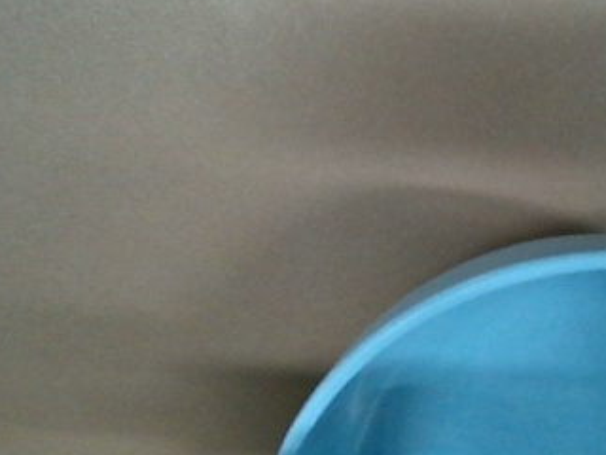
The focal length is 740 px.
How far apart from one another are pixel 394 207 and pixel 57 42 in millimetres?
87

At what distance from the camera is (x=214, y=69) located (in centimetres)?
17.5

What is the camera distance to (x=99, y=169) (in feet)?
0.616

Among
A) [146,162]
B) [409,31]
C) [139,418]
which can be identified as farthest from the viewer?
[139,418]

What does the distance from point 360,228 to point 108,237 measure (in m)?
0.064

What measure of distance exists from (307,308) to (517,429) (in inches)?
2.50

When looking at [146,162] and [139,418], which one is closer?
[146,162]

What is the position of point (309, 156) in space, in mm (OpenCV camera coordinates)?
(2, -17, 178)

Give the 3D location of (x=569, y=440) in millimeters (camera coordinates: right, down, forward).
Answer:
(69, 56, 183)

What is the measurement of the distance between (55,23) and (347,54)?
67 millimetres

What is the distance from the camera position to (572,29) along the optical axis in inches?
6.24

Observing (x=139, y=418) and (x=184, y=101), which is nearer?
(x=184, y=101)

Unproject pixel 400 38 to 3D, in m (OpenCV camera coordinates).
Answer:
(0.022, -0.043, 0.166)

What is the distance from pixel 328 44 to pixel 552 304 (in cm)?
8.1

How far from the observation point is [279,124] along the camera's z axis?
0.580ft

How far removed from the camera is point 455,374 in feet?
0.600

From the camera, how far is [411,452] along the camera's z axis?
0.617ft

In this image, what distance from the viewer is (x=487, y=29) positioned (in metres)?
0.162

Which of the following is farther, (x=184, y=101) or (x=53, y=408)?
(x=53, y=408)

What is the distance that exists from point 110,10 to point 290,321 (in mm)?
85

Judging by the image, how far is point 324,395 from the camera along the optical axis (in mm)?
135

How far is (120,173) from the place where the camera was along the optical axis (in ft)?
0.614

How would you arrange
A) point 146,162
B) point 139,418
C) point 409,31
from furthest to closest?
point 139,418
point 146,162
point 409,31
